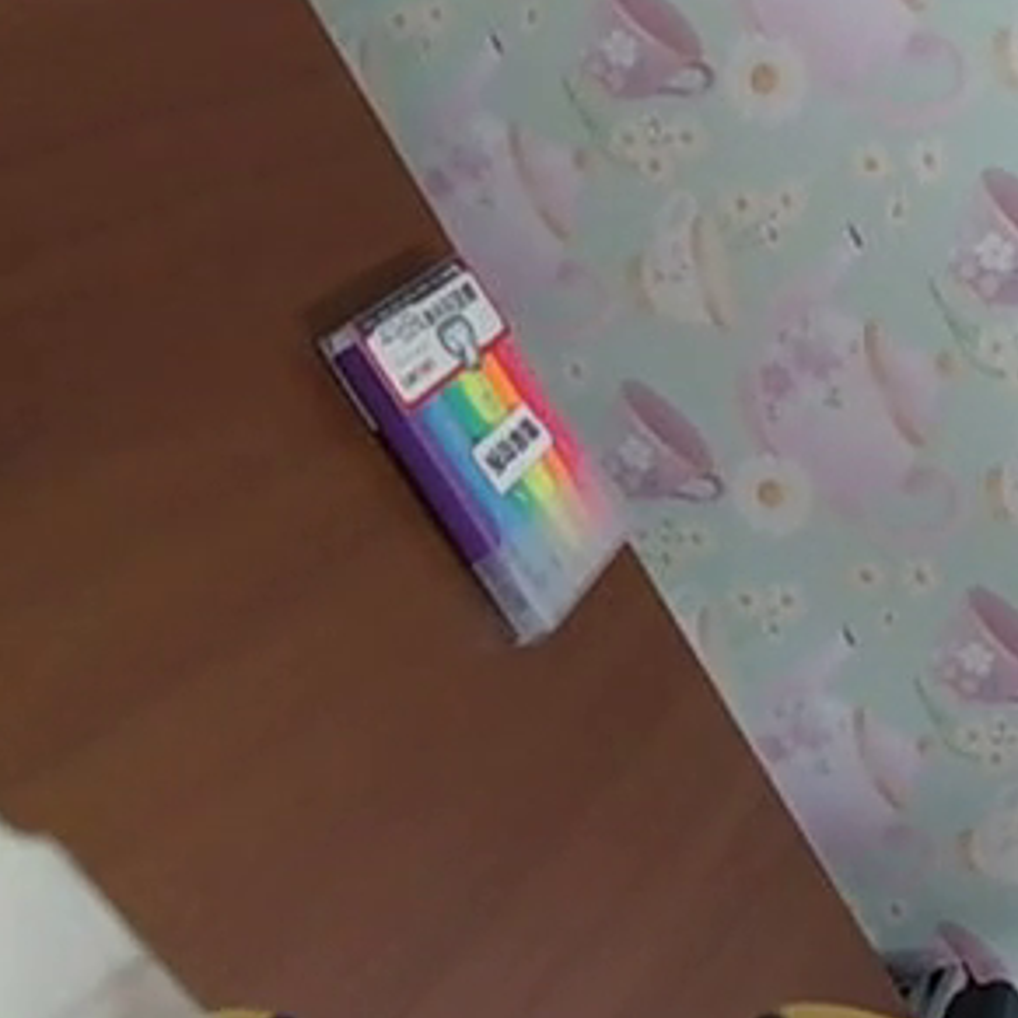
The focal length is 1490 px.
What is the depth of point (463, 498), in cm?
54.3
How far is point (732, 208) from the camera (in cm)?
65.5
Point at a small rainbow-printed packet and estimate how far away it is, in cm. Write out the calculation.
Pixel: (432, 369)
Endpoints: (387, 299), (583, 593)
Size in the image = sqrt((583 - 387)^2 + (593 - 299)^2) = 353 px
Physical size: about 13.7 cm
Depth = focal length * physical size / size in the image = 1490 * 13.7 / 353 = 57.8 cm
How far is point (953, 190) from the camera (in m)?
0.61
